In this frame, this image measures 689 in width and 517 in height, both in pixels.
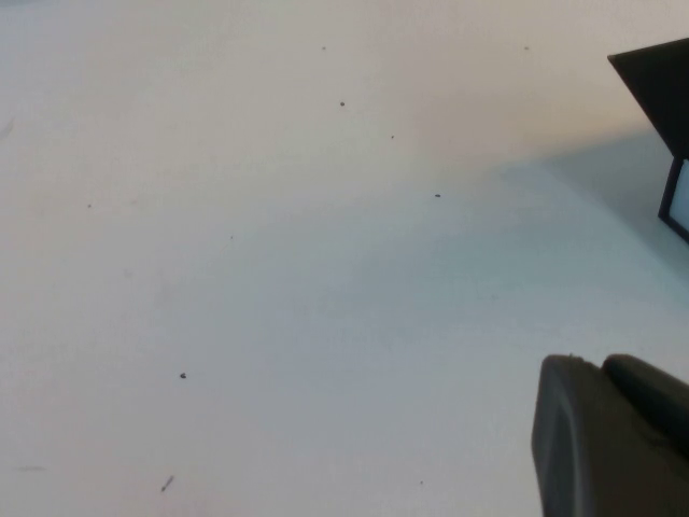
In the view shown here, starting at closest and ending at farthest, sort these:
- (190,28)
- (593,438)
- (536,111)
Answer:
(593,438), (536,111), (190,28)

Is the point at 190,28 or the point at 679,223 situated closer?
the point at 679,223

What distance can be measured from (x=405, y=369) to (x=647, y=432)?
0.188m

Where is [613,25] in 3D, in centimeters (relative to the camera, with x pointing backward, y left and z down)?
(-45.8, -19.0, -16.9)

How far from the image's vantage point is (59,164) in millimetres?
424

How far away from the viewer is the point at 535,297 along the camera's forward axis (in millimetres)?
288

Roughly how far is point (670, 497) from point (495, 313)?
21.8cm

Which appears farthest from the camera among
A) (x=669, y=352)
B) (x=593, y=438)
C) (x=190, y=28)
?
(x=190, y=28)

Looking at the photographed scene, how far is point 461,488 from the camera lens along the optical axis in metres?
0.231

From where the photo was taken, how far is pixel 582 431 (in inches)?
3.35

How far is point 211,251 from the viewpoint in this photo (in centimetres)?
34.3

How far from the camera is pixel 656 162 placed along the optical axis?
342mm

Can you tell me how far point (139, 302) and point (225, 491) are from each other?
0.119m

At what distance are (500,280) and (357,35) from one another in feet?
0.911

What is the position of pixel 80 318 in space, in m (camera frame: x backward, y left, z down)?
(-0.324, 0.129, 0.025)

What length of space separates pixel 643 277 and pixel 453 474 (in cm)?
12.6

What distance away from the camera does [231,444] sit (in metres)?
0.259

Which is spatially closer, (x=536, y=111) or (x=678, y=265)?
(x=678, y=265)

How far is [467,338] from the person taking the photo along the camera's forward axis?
278 millimetres

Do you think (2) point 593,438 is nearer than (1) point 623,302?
Yes

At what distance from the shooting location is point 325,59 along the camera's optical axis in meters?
0.475

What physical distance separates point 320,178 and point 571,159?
0.138 metres

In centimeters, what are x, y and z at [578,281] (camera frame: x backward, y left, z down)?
(-29.1, -10.6, 0.6)
